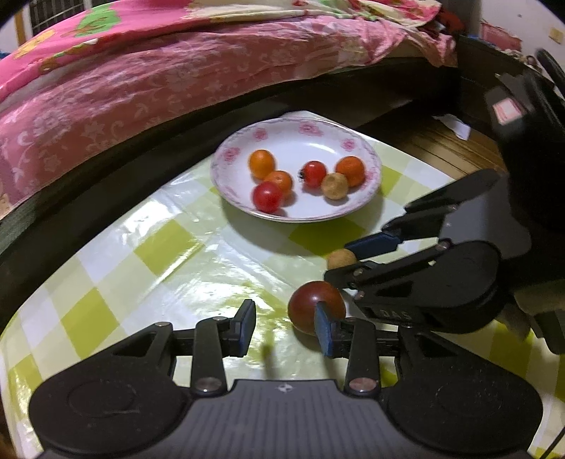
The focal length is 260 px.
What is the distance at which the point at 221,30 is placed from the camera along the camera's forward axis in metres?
0.267

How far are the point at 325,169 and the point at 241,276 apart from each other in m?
0.142

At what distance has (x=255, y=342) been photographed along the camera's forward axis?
0.634 feet

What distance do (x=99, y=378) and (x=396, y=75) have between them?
83.5 centimetres

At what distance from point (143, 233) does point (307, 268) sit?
0.175 meters

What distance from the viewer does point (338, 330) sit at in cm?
10.7

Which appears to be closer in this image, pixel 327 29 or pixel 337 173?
pixel 337 173

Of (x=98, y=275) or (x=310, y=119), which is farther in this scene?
(x=310, y=119)

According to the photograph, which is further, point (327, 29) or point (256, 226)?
point (327, 29)

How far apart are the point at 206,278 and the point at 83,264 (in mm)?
149

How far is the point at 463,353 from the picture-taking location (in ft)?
0.211

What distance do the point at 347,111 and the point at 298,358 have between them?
1.698 ft

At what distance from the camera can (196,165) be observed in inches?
12.40

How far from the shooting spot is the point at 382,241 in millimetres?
195

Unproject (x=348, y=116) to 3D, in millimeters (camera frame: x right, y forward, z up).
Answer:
(140, 527, 287)

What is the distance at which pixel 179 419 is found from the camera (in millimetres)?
46

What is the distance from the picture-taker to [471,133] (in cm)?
100.8

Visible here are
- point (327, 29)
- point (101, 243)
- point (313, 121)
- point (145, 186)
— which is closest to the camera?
point (101, 243)

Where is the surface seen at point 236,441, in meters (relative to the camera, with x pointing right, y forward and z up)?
(-0.010, 0.042, -0.040)

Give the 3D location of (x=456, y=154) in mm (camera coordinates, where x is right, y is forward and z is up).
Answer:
(694, 859, 366)

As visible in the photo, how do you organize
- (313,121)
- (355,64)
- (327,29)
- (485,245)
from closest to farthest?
(485,245) → (313,121) → (327,29) → (355,64)

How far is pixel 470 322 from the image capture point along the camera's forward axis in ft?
0.282

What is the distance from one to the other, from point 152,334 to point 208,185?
237mm
